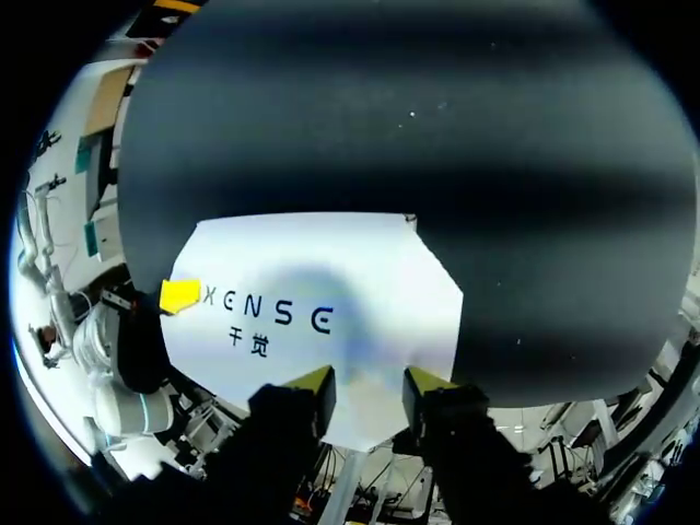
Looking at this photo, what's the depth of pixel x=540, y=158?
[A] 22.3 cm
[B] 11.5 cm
B

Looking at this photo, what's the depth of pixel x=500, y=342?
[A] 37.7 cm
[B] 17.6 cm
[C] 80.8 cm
B

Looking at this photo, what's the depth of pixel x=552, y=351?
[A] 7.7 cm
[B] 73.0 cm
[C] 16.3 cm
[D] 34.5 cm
C

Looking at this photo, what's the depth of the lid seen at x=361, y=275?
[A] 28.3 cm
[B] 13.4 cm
B

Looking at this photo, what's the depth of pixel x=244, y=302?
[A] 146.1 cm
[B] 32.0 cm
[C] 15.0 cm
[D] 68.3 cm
C

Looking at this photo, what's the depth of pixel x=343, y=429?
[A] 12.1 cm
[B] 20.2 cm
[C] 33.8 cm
A

